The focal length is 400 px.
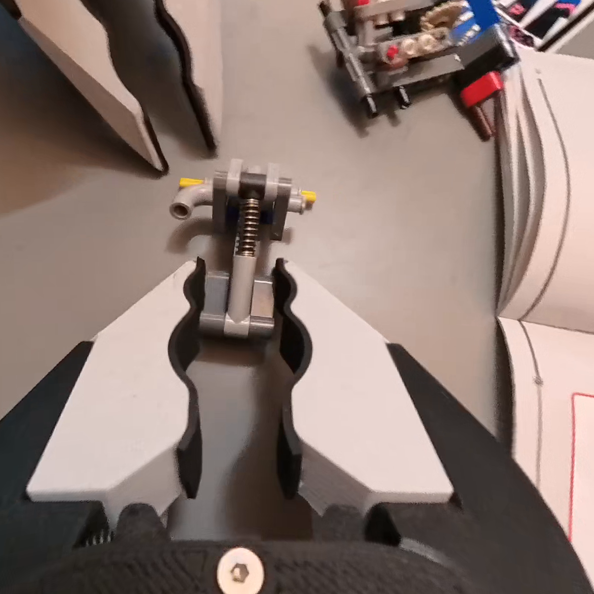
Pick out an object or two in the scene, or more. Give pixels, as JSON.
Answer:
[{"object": "small grey lego assembly", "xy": [236, 235]}]

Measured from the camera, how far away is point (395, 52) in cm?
16.3

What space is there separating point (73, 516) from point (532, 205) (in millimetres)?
173

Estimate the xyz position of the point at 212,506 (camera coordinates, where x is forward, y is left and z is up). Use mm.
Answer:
(130, 30, -71)

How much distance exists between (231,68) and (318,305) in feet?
0.441

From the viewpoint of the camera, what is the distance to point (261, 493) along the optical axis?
0.134 metres

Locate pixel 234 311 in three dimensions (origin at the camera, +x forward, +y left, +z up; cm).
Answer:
(12.4, 2.1, -0.5)

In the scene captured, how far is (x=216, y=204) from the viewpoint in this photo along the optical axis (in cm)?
13.5

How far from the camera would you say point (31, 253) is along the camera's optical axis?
14.1cm

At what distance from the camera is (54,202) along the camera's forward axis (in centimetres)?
14.9

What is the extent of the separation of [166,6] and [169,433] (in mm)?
139

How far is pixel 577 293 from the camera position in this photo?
15.9 cm

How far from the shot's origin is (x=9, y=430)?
6.5 cm

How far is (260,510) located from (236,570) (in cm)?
8.9

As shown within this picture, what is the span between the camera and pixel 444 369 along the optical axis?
0.158 m
